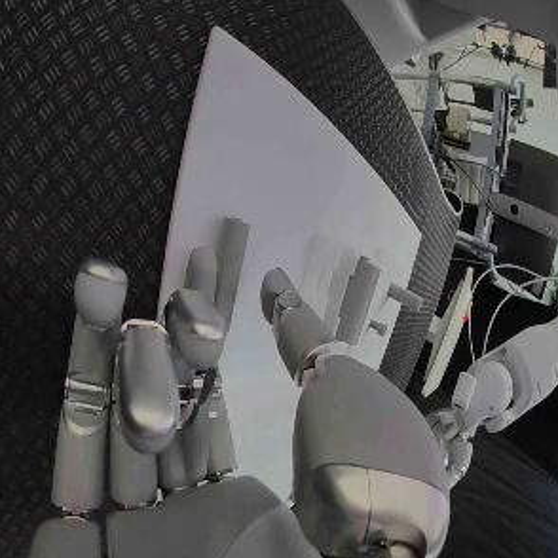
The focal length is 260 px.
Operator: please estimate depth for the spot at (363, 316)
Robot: ~21.7 centimetres
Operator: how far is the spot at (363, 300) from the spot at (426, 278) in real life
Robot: ~36.0 centimetres
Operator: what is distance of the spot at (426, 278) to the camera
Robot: ~48.8 centimetres
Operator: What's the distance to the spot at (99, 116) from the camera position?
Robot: ~8.3 centimetres
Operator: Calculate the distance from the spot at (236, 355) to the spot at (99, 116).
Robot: ~13.6 centimetres
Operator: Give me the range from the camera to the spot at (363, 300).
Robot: ~21.3 centimetres
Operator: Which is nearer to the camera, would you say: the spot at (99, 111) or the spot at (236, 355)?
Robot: the spot at (99, 111)
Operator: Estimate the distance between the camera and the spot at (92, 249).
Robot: ~9.3 centimetres
